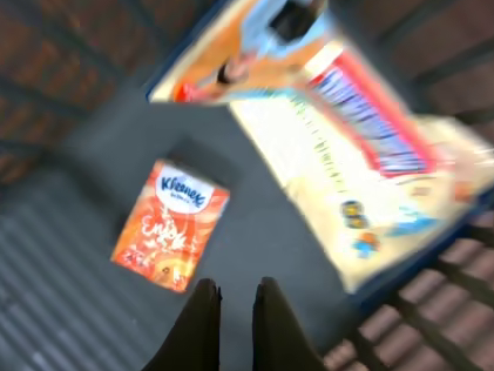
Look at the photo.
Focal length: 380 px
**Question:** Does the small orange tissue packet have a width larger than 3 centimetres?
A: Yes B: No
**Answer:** A: Yes

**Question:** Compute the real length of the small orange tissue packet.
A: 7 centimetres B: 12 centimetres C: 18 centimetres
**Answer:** A: 7 centimetres

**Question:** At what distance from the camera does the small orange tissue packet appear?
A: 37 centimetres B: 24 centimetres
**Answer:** B: 24 centimetres

